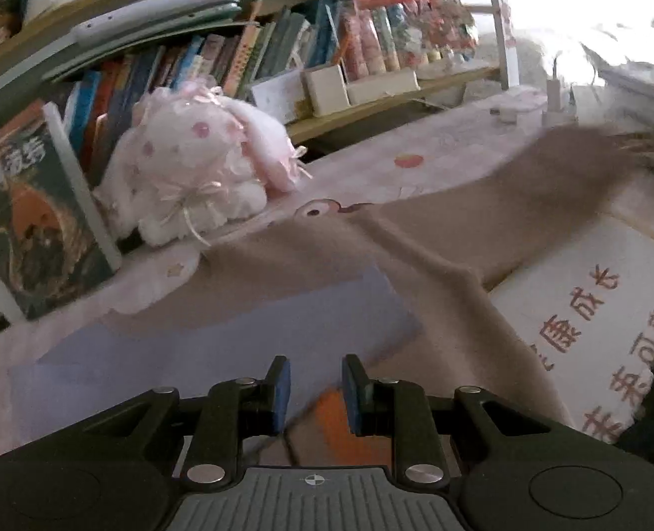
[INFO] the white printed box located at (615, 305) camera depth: 212 mm
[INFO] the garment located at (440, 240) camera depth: 303 mm
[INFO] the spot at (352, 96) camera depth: 526 mm
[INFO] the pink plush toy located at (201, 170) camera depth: 367 mm
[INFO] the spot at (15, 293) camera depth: 353 mm
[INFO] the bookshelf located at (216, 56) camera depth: 463 mm
